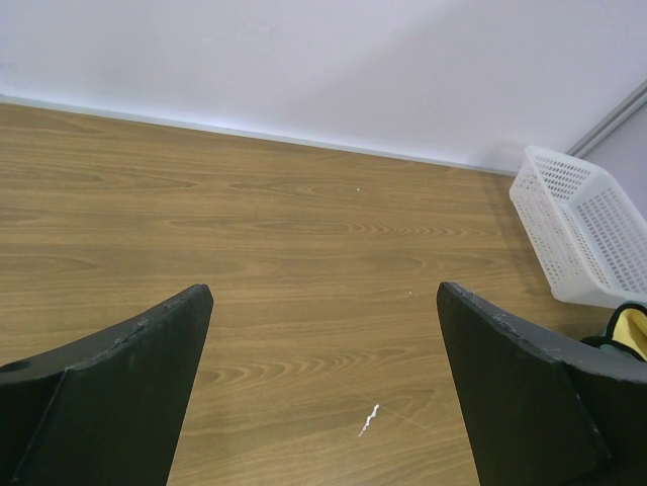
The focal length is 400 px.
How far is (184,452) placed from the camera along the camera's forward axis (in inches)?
15.21

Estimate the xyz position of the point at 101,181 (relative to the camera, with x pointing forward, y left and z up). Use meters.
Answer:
(0.527, 0.303, 0.077)

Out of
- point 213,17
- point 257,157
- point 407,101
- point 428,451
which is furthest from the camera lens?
point 407,101

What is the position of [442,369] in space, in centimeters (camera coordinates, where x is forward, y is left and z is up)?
(54.9, -16.2, -18.2)

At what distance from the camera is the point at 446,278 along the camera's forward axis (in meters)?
0.652

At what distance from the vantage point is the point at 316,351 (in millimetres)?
497

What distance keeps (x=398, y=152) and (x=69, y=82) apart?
0.572 m

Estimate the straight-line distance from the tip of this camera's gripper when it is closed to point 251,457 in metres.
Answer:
0.338

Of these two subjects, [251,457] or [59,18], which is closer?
[251,457]

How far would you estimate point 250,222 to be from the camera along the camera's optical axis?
0.576 m

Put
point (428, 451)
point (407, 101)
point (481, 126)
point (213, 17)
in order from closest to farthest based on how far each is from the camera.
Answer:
point (428, 451), point (213, 17), point (407, 101), point (481, 126)

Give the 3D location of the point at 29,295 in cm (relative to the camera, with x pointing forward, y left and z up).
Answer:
(41.7, 31.8, -6.0)

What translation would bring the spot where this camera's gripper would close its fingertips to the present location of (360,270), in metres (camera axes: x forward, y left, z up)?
(0.447, -0.053, -0.029)

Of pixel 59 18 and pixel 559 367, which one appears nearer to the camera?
pixel 559 367

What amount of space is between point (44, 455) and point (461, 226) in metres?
0.747

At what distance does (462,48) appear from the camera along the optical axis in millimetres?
641

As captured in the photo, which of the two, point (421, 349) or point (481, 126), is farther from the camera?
point (481, 126)

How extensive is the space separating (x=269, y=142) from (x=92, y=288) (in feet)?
1.218

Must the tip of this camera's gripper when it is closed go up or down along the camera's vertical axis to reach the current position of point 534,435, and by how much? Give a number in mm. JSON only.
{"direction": "down", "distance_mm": 23}

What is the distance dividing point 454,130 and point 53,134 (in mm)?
690

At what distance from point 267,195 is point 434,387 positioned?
0.369 metres

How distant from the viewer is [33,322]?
1.324 feet

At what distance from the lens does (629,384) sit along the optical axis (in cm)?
5.5

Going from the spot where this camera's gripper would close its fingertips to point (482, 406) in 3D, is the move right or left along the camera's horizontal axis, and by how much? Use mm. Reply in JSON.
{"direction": "right", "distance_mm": 45}

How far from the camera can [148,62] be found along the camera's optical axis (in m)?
0.559

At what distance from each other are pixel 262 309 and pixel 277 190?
209 millimetres

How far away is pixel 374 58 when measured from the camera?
624mm
